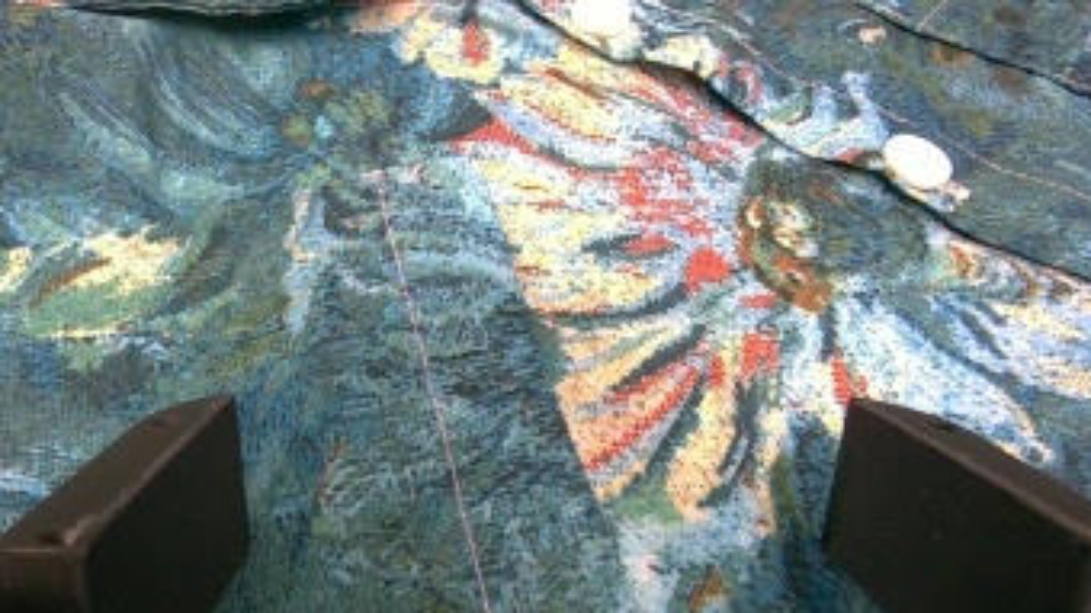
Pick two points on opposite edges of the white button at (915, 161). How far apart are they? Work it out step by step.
Real span ≈ 1.8 cm
Opposite edges: (892, 138), (941, 187)
Span in the image = √((941 − 892)² + (187 − 138)²) = 69 px
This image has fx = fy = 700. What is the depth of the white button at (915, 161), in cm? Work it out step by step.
Depth = focal length × real span / span in the image = 700 × 1.8 / 69 = 18.3 cm
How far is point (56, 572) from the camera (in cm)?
6.0
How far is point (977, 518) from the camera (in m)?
0.073
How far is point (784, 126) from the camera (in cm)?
17.7
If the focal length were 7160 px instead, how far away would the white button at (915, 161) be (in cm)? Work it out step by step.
Depth = focal length × real span / span in the image = 7160 × 1.8 / 69 = 186.8 cm
